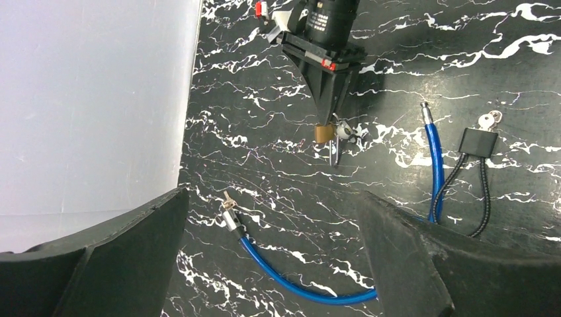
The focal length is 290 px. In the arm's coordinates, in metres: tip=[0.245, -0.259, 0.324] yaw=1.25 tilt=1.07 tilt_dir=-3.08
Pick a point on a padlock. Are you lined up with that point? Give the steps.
Padlock: pixel (323, 133)
Spot straight below the gripper: (395, 188)
Gap right in the image ~ -0.082 m
Gap up in the image ~ 0.078 m
Image right, in the arm's axes = (cos(yaw), sin(yaw)) = (cos(1.25), sin(1.25)) = (0.315, 0.949)
Image up, in the arm's axes = (-sin(yaw), cos(yaw)) = (-0.949, 0.315)
Move = gap right * image right + gap up * image up = -0.082 * (0.315, 0.949) + 0.078 * (-0.949, 0.315) = (-0.100, -0.053) m
Goal = tip + move = (0.245, -0.259) + (-0.100, -0.053) = (0.145, -0.312) m
Length of the move = sqrt((-0.100)**2 + (-0.053)**2) = 0.113 m
Lined up (within 0.02 m)? 0.113 >= 0.02, so no
